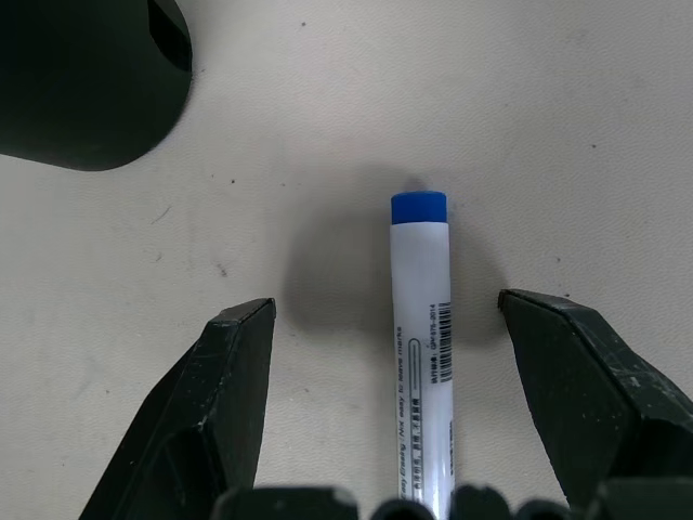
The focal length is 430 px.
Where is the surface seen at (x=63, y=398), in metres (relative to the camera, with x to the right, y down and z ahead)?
(-0.087, 0.041, 0.129)

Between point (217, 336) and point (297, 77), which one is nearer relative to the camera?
point (217, 336)

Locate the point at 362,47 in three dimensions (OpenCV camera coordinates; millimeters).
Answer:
(4, -57, 112)

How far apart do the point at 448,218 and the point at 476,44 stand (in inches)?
1.78

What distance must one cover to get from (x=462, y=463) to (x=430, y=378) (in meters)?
0.029

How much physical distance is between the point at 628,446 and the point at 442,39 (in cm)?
9.9

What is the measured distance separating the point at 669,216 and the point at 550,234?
0.093ft

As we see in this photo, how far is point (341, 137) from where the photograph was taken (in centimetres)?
11.3

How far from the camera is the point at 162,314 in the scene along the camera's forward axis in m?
0.121

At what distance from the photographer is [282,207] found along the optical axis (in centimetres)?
11.5

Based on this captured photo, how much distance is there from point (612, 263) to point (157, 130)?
0.415 feet

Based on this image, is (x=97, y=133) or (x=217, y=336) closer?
(x=217, y=336)

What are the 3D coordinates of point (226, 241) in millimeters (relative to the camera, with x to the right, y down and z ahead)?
(-34, -6, 119)

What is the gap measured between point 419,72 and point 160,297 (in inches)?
3.71

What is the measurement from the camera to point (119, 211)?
12.6 centimetres

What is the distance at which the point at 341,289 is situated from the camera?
0.113 metres

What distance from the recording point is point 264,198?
0.116 metres

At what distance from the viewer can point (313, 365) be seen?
114mm

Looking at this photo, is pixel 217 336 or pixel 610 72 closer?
pixel 217 336

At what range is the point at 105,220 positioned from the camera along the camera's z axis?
0.414 feet

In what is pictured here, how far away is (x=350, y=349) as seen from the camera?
0.113 m
